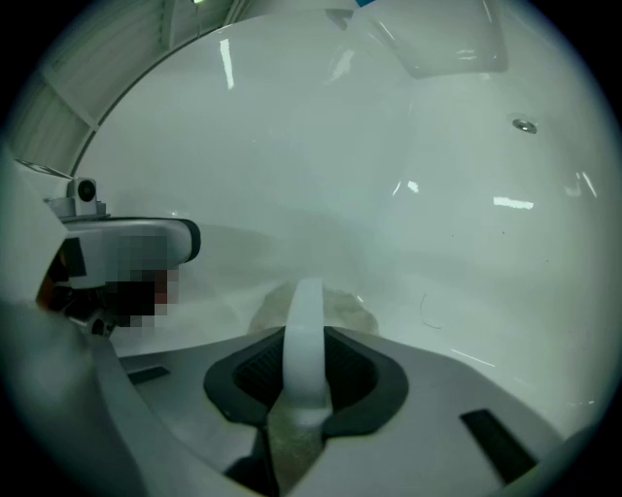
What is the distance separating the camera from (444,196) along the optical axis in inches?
7.79

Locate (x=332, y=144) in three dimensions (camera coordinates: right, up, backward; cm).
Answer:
(3.9, 20.7, -23.3)

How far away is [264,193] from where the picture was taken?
20.9 centimetres

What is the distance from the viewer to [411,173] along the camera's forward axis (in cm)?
24.0

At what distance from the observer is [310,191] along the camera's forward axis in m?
0.23

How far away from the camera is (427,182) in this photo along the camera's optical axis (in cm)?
22.0

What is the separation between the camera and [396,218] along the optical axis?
23.9 cm

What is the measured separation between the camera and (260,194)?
0.21 meters

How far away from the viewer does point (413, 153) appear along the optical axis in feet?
0.80

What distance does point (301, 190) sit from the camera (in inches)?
9.02
